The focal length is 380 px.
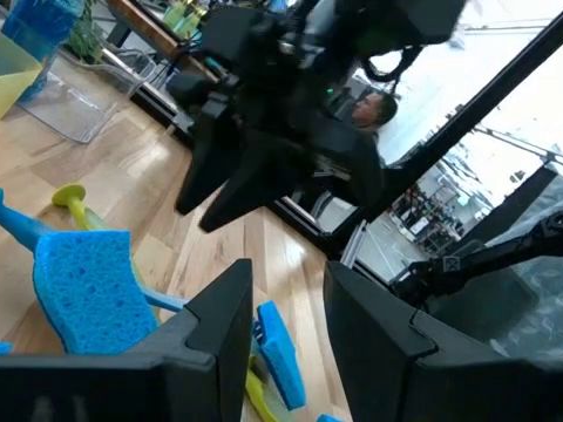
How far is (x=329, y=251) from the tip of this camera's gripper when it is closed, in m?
0.791

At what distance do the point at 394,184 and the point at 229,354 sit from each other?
78.3 centimetres

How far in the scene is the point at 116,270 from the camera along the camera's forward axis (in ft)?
0.857

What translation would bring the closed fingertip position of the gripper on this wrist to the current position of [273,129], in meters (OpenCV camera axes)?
(-0.009, -0.073, 0.138)

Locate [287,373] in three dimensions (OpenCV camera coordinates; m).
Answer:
(0.005, 0.142, 0.330)

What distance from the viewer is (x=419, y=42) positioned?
0.773 feet

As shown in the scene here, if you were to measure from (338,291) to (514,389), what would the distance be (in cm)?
5.4

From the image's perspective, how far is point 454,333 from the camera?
6.8 cm

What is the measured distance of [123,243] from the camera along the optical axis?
0.898 ft

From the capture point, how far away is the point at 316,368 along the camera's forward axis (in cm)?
46.4

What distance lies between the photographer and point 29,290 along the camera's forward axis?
0.240m

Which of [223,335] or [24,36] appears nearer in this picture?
[223,335]

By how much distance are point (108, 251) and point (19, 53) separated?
29.6 centimetres

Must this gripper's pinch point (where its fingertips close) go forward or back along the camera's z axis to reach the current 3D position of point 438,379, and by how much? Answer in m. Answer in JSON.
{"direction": "back", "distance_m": 0.057}

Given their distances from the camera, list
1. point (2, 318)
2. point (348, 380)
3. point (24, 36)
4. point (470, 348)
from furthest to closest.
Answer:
point (24, 36) > point (2, 318) > point (348, 380) > point (470, 348)

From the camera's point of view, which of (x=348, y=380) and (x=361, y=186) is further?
(x=361, y=186)

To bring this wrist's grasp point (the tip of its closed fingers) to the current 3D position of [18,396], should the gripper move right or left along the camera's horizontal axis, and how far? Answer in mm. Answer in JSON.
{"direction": "left", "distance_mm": 29}

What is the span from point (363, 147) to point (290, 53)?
0.239ft

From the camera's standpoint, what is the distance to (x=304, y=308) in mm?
573

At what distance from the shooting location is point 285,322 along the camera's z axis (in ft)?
1.608

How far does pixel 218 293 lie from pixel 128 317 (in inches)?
8.03

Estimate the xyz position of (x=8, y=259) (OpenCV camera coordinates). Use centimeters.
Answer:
(-18.3, 3.3, 24.2)

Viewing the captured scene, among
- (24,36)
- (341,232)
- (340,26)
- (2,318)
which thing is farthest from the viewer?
(341,232)

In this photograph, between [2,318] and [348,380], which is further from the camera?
[2,318]

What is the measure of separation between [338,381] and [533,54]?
63.7 cm

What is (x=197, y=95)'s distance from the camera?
30.1cm

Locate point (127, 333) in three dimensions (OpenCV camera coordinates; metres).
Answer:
(-0.104, 0.083, 0.248)
